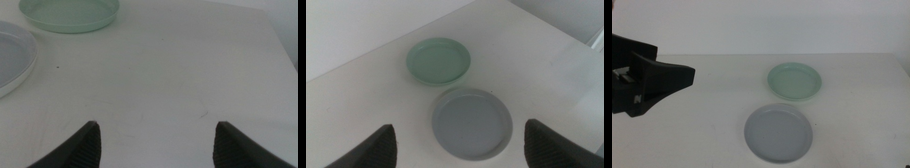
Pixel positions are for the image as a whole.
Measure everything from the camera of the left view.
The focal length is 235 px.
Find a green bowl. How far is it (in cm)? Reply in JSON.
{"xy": [69, 7], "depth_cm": 47.9}
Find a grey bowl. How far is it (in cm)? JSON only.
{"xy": [2, 58], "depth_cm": 33.3}
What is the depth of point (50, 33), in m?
0.402
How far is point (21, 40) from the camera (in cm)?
37.0
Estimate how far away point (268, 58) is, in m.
0.412
